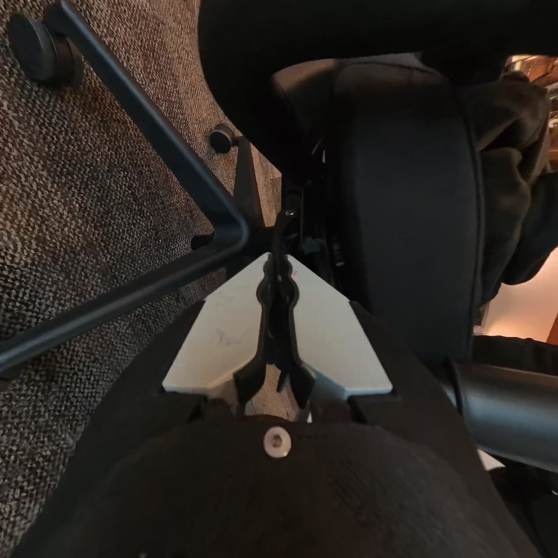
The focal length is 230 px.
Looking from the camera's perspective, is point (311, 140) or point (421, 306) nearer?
point (421, 306)

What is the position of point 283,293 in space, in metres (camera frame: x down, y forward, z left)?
(0.008, 0.125, -0.002)

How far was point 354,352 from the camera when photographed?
0.074 meters

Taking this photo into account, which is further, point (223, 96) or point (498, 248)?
point (498, 248)

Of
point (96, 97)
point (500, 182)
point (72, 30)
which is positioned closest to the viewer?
point (500, 182)

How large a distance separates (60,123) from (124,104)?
4.29 inches

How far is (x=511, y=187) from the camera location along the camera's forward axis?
248mm

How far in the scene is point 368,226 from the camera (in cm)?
10.7

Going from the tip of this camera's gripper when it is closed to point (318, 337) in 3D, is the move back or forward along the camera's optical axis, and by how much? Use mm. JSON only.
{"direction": "back", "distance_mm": 73}

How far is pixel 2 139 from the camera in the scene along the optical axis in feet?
0.927

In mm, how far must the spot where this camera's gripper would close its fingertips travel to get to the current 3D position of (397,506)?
126

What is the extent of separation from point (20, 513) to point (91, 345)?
21.0 centimetres

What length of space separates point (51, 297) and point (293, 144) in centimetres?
38.3

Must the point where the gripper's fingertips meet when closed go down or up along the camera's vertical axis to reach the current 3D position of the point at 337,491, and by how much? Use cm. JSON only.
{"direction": "down", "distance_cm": 5.4}

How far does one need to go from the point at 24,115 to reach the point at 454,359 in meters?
0.518

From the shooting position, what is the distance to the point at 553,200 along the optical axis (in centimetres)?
28.3

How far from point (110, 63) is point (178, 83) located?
0.300 meters

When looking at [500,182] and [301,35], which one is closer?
[301,35]

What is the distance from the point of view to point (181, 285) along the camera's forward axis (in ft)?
1.117

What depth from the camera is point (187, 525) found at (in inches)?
1.56

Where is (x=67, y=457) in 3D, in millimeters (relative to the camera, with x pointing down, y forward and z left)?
(264, 345, 312)

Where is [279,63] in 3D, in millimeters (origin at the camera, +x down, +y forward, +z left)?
(-79, 86, 0)

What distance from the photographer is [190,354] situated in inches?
2.88

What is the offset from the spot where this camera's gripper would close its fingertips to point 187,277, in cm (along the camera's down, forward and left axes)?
(1.2, 18.7, 13.3)

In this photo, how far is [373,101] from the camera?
9.8 cm

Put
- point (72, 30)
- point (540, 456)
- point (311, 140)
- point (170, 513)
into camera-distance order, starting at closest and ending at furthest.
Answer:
point (170, 513), point (540, 456), point (311, 140), point (72, 30)

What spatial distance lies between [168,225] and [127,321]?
0.211 meters
